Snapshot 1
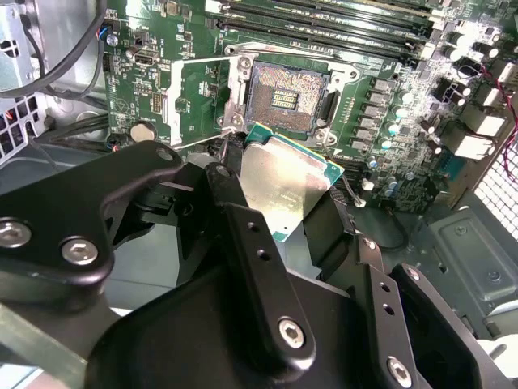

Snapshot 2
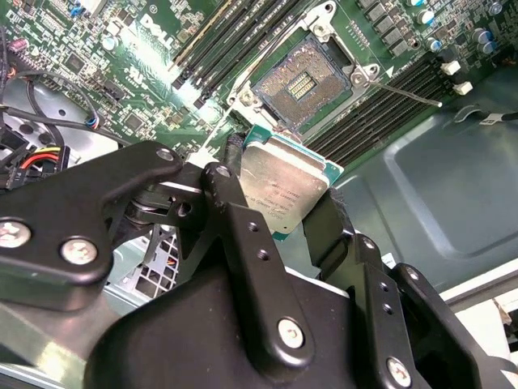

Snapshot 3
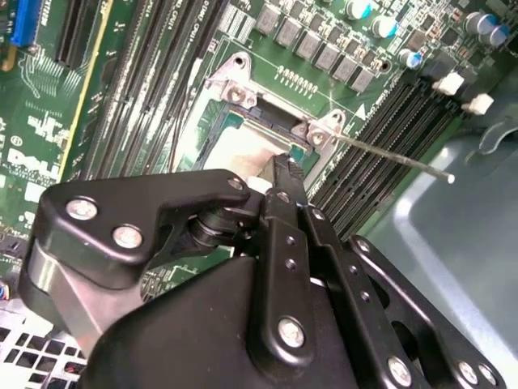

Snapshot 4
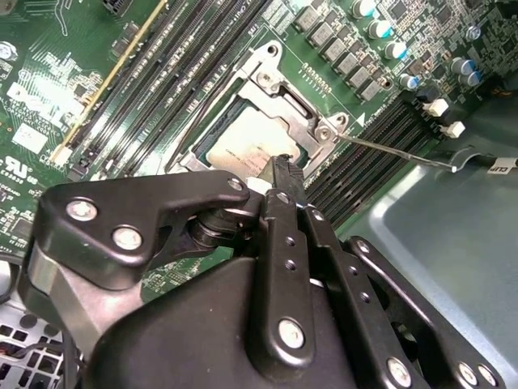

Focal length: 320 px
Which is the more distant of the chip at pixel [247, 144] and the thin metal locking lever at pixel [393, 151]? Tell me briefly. Probably the chip.
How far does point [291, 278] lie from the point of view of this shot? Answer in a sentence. It's 8.2 cm away.
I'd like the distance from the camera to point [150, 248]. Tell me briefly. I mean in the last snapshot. Looks like 7.3 cm.
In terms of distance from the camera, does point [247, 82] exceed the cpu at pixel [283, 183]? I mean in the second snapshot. yes
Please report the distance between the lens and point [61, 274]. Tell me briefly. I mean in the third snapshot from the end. 5.8 cm.
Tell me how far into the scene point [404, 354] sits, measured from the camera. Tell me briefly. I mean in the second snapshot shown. Maybe 7.4 cm.
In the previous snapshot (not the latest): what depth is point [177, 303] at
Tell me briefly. Maybe 6.6 cm.
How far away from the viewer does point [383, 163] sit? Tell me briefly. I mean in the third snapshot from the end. 26.8 cm from the camera.
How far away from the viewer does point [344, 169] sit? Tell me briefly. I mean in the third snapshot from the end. Approximately 28.9 cm.
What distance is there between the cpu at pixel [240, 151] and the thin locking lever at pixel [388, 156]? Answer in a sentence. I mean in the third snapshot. It's about 7.1 cm.
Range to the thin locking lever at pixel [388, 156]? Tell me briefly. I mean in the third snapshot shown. About 12.5 cm.
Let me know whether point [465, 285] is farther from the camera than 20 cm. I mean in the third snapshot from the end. no
